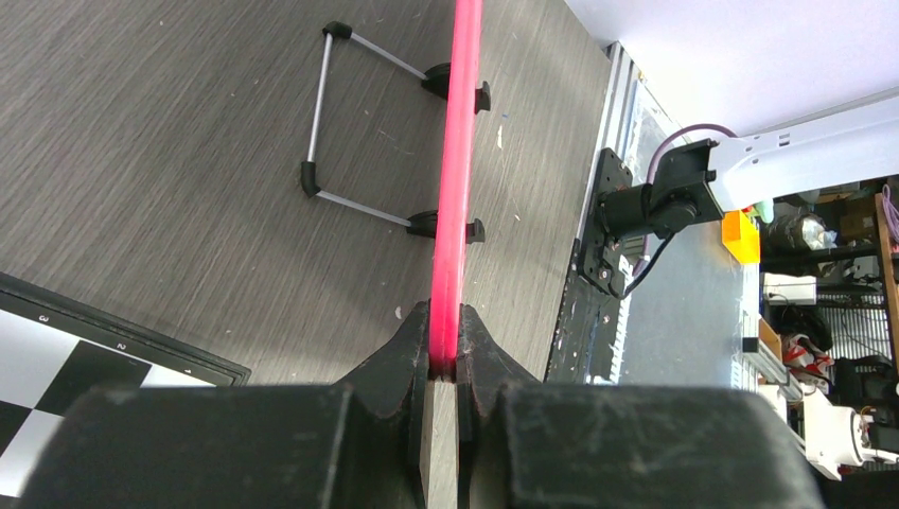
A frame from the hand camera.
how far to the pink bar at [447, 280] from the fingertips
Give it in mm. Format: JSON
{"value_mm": 44}
